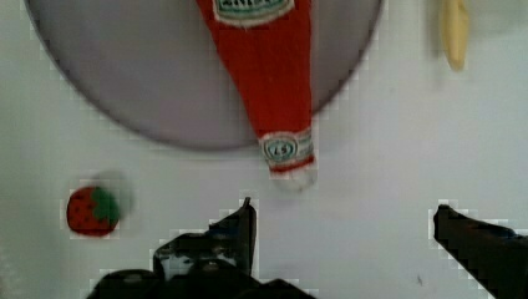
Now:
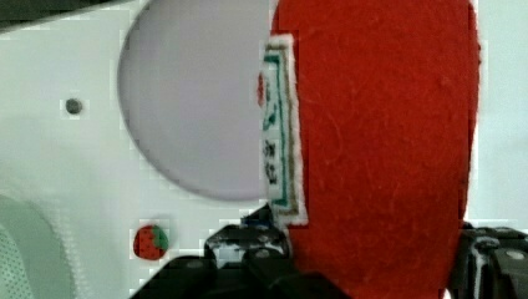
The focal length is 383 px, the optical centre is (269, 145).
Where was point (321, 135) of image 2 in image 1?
moved
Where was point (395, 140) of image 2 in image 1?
moved
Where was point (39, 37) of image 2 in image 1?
out of view
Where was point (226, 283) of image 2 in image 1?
on the gripper
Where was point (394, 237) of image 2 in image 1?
moved
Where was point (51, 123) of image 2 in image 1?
out of view
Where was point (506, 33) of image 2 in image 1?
out of view
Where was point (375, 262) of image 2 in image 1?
moved
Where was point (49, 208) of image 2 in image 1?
out of view
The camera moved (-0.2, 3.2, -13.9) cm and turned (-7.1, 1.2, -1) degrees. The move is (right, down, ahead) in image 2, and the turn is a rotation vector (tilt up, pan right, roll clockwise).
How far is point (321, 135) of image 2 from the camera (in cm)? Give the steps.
Same point in image 1: it moved, so can't triangulate
Estimated depth ≈ 10.8 cm
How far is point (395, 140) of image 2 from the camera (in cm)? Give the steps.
Same point in image 1: it moved, so can't triangulate
Estimated depth ≈ 10.8 cm
